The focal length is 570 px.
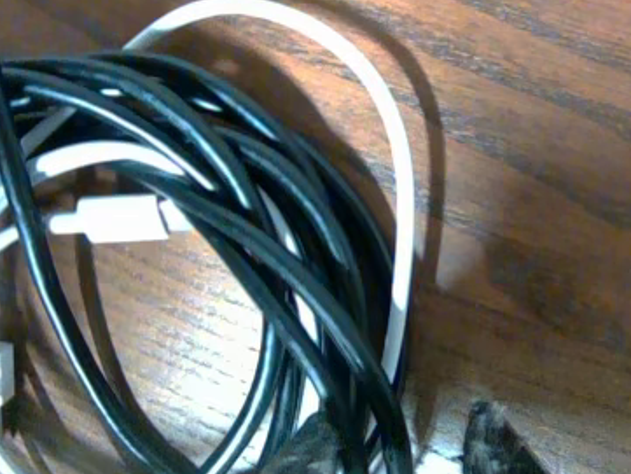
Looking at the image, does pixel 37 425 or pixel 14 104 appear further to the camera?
pixel 37 425

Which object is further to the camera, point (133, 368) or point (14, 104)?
point (133, 368)

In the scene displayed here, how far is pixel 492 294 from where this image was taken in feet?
0.342

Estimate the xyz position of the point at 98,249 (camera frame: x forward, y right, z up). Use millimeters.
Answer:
(134, -48, -3)

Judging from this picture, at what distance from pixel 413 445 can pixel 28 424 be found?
9.5 centimetres

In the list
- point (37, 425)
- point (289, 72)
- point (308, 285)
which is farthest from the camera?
point (37, 425)

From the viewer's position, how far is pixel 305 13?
11.4cm

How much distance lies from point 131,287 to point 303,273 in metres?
0.054

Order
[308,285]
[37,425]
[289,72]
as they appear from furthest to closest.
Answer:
[37,425] → [289,72] → [308,285]

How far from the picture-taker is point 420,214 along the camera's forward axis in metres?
0.108

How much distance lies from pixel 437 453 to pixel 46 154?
9.5 cm

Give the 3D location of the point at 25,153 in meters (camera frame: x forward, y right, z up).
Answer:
(0.115, -0.054, 0.016)

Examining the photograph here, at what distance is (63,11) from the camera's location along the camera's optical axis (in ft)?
0.438

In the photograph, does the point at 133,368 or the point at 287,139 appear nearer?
the point at 287,139

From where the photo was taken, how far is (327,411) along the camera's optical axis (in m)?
0.095

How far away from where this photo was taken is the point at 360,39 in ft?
0.362

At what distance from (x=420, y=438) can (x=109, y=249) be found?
8.0 cm

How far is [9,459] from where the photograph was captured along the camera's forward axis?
14.0cm

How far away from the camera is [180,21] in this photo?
4.79 inches

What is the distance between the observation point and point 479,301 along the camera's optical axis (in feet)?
0.345

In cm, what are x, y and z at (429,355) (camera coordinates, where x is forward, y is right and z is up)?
(10.9, 2.3, -2.3)

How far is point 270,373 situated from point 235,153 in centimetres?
4.0

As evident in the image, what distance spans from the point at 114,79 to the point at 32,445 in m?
0.093
